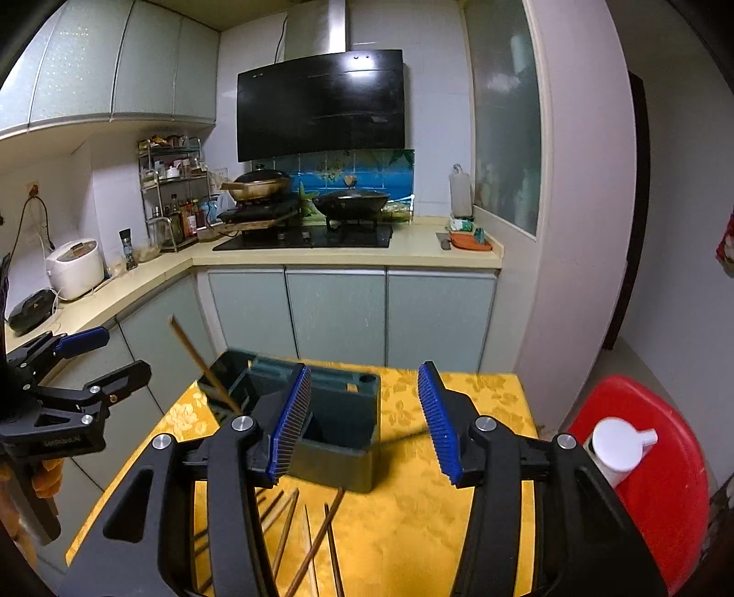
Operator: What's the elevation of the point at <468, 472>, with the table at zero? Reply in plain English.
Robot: Relative to the table, the height of the point at <468, 472> is 300mm.
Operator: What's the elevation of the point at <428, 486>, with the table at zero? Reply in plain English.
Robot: Measured up from the table, the point at <428, 486> is at 0mm.
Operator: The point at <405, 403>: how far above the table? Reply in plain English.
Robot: Measured up from the table, the point at <405, 403> is at 0mm.
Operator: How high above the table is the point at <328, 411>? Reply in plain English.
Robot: The point at <328, 411> is 124mm above the table.
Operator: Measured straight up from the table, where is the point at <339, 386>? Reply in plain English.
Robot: The point at <339, 386> is 164mm above the table.
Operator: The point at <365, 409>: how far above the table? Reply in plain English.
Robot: Measured up from the table, the point at <365, 409> is at 140mm.
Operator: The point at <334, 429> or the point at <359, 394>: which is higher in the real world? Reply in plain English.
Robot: The one that's higher is the point at <359, 394>.
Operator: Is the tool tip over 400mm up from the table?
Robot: no
